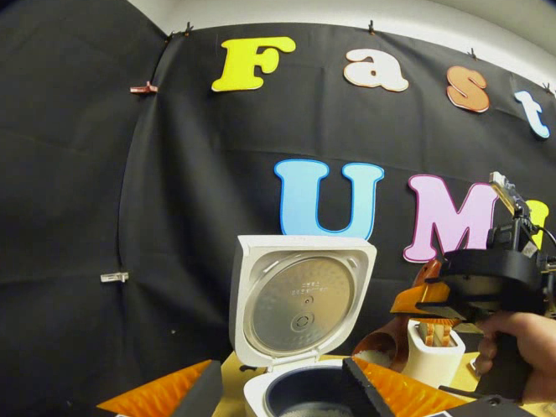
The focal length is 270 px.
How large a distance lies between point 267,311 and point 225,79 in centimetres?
87.9

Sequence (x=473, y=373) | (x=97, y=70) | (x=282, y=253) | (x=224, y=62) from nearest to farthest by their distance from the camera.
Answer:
(x=282, y=253) → (x=473, y=373) → (x=97, y=70) → (x=224, y=62)

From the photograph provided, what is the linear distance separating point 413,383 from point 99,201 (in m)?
0.854

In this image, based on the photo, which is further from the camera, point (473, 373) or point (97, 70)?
point (97, 70)

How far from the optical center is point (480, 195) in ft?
2.381

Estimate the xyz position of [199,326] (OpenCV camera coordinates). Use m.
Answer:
(-0.264, 0.439, 0.780)

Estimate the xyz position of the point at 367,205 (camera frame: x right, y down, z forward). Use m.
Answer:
(0.269, -0.013, 0.775)

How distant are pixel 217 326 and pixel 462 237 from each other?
874mm

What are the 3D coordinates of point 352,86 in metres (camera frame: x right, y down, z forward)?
(0.255, -0.490, 0.822)

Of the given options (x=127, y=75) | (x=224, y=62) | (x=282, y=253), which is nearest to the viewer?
(x=282, y=253)

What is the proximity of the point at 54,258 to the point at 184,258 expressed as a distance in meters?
0.412

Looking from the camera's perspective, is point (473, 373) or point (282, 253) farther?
point (473, 373)

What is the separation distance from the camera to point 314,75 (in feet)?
2.748

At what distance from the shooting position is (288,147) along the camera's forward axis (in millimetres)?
817

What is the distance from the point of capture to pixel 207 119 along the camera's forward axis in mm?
852

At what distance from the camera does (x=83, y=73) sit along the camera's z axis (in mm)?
539

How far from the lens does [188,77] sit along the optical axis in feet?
2.846

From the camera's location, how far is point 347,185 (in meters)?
0.787

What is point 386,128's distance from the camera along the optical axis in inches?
31.29

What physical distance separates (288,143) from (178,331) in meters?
0.794

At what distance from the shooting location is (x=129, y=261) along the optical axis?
0.765 metres

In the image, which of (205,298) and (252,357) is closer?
(252,357)

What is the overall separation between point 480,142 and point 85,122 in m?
1.279
